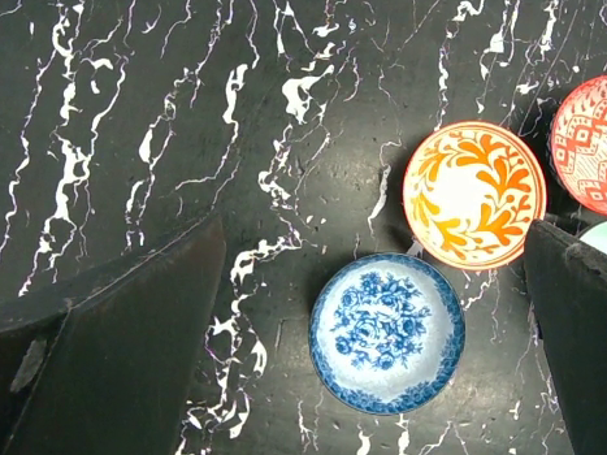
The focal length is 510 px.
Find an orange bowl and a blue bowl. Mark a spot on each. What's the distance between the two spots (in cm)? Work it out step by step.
Orange bowl: pixel (475, 187), depth ≈ 43.7 cm
Blue bowl: pixel (389, 324), depth ≈ 42.1 cm
Difference across the image ≈ 13.4 cm
Depth difference = 43.7 − 42.1 = 1.6 cm
Straight-line distance = √(difference across the image² + depth difference²) = √(13.4² + 1.6²) = 13.5 cm
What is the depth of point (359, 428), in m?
0.420
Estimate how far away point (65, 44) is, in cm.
41.3
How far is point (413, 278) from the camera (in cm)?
41.1
